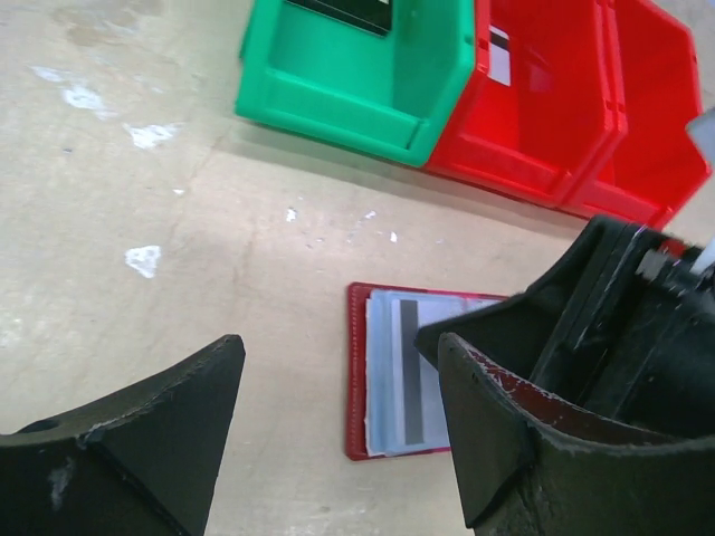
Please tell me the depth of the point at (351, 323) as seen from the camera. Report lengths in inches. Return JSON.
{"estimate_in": 10}

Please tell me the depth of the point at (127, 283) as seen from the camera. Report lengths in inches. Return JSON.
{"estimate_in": 9}

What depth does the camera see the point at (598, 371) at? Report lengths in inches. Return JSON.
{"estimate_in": 6}

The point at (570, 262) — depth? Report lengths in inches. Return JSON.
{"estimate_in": 6}

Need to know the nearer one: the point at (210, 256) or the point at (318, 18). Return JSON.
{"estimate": "point at (210, 256)"}

